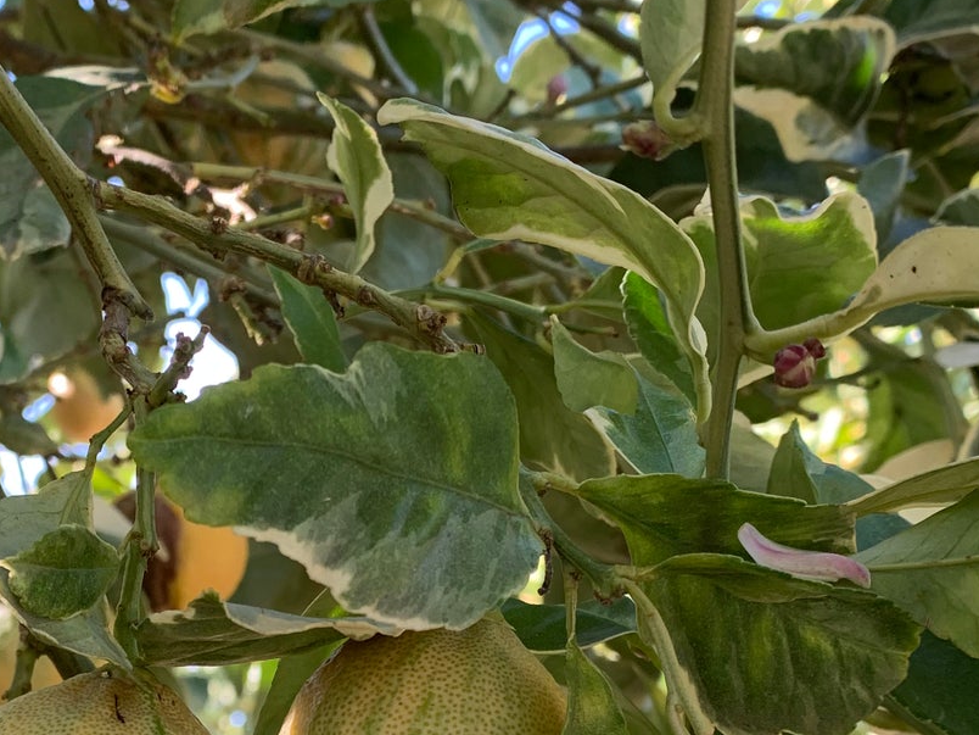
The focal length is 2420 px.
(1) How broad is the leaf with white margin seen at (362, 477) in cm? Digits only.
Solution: 4.1
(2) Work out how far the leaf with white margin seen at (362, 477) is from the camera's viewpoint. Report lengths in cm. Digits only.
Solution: 40.7
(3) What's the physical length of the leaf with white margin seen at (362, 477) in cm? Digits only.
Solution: 6.8
